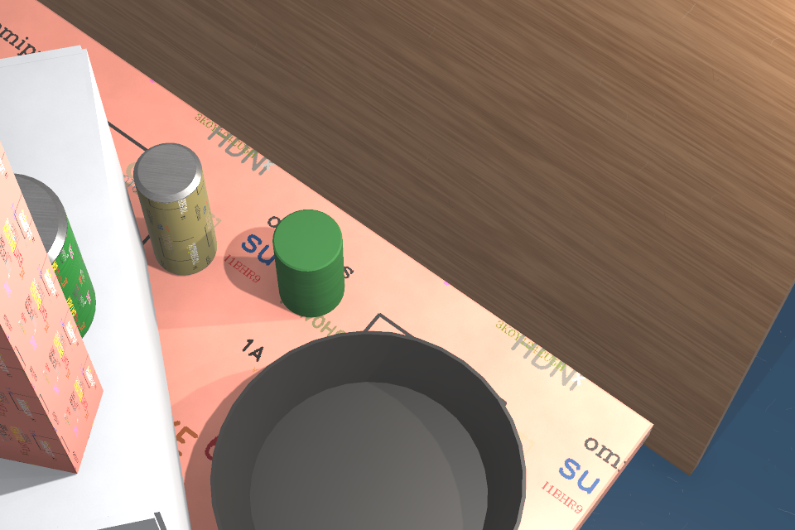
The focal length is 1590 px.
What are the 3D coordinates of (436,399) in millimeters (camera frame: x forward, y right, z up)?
(1277, 32, -108)

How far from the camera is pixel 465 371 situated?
124.9 centimetres

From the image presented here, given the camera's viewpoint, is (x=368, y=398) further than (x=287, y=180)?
No

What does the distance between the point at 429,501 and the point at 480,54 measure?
52.5 centimetres

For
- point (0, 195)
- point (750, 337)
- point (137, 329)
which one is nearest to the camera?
point (0, 195)

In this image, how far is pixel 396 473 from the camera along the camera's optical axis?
4.104 ft

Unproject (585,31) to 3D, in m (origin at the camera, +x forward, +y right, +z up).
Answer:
(1.436, 0.169, 0.210)

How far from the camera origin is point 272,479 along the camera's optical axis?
49.11 inches

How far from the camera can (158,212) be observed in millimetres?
1230

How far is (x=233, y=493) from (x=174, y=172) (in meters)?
0.251

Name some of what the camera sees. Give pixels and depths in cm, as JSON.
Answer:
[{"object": "cylinder", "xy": [309, 262], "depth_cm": 123.9}]

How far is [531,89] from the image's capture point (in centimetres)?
157.1

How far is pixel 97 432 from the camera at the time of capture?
3.122 feet

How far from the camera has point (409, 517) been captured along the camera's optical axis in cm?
123.5

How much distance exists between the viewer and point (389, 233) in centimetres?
207.3

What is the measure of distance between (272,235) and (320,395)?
0.504ft

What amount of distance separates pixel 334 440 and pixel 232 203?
23.5 cm

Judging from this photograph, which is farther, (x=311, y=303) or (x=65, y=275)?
(x=311, y=303)
